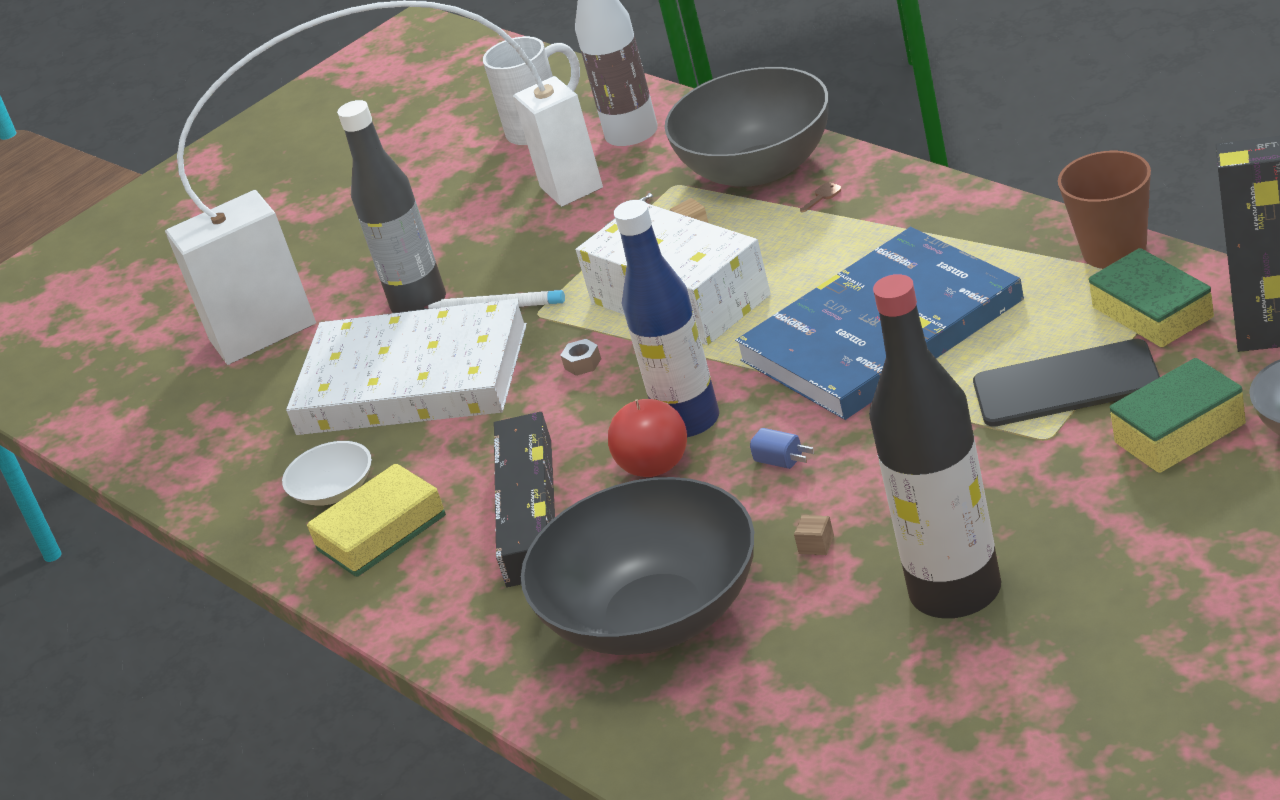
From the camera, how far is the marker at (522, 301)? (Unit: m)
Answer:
2.48 meters
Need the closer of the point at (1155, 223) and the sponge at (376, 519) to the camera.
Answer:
the sponge at (376, 519)
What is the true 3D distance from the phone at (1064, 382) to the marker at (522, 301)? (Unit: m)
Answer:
0.58 meters
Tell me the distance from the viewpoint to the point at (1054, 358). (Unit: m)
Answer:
2.21 meters
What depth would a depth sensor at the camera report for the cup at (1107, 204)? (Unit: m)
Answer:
2.25 meters
